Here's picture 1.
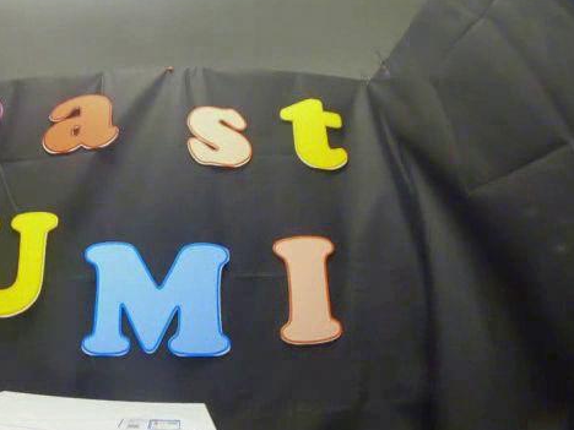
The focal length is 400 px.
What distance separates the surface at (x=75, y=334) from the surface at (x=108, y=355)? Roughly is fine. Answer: 0.10 meters
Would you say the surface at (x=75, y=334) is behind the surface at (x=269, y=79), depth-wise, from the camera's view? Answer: No
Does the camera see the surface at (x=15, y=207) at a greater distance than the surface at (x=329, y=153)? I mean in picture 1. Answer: No
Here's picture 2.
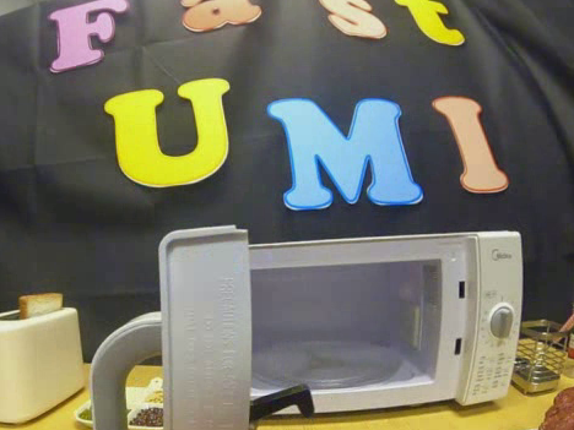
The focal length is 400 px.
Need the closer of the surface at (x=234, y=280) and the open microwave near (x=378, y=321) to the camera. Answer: The surface at (x=234, y=280)
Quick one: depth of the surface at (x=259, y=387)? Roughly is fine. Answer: 0.47 meters
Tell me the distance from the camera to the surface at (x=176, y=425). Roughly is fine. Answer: 0.12 meters
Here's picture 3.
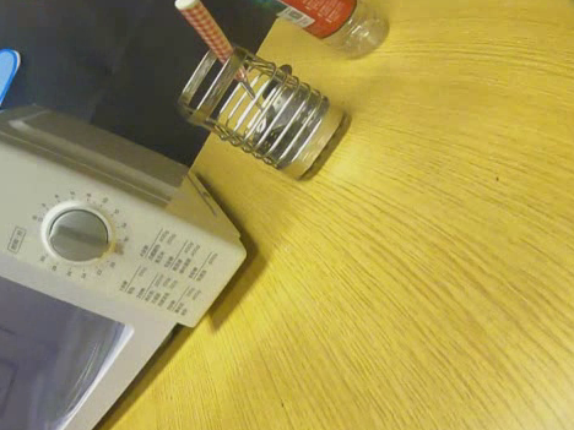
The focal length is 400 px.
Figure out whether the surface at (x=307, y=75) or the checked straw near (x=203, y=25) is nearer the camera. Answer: The checked straw near (x=203, y=25)
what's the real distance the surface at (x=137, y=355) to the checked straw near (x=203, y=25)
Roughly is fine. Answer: 0.28 meters
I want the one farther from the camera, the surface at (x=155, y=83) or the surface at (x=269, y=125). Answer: The surface at (x=155, y=83)
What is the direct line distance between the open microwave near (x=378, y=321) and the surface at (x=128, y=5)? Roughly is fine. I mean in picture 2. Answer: 1.19 meters
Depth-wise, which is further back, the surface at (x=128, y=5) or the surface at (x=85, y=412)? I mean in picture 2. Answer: The surface at (x=128, y=5)
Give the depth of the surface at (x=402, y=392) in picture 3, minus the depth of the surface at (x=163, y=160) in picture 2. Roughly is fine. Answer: -0.78 meters
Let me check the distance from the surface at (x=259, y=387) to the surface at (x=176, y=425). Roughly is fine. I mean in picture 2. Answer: 0.39 meters
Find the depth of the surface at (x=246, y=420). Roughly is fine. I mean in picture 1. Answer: 0.79 meters
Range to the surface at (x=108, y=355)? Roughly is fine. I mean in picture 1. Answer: 0.78 meters
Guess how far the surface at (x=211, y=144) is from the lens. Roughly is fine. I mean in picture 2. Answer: 0.94 meters
